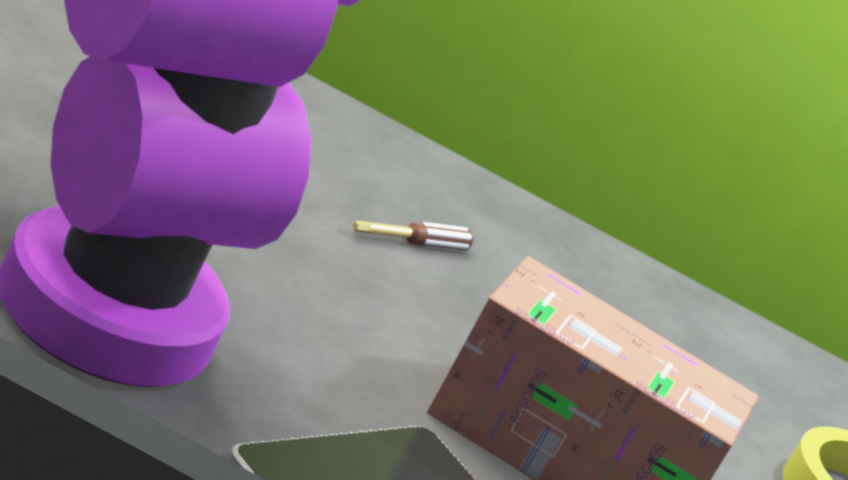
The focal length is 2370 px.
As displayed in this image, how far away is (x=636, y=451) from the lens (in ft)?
4.348

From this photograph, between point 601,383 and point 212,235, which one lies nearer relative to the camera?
point 212,235

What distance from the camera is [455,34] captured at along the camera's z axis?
1.878 metres

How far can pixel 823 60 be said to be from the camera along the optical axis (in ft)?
5.968

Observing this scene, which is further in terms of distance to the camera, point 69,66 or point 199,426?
point 69,66

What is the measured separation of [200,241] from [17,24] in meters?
0.363

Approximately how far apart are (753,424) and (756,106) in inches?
15.30

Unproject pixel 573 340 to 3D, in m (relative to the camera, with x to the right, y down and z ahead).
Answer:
(0.084, 0.056, 1.325)

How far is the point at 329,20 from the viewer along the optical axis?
3.834ft

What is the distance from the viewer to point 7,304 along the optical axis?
1.255 metres

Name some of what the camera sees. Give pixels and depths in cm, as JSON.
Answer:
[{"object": "screwdriver", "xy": [422, 234], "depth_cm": 152.4}]

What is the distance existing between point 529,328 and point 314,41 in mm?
241

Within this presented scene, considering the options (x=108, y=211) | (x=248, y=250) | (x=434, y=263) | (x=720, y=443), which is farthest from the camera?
(x=434, y=263)

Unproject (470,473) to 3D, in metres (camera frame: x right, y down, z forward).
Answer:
(0.026, 0.129, 1.314)

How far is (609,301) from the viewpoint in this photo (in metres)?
1.588

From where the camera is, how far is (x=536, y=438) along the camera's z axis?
1344mm

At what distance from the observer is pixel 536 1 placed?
185.2 cm

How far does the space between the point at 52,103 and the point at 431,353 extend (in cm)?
28.6
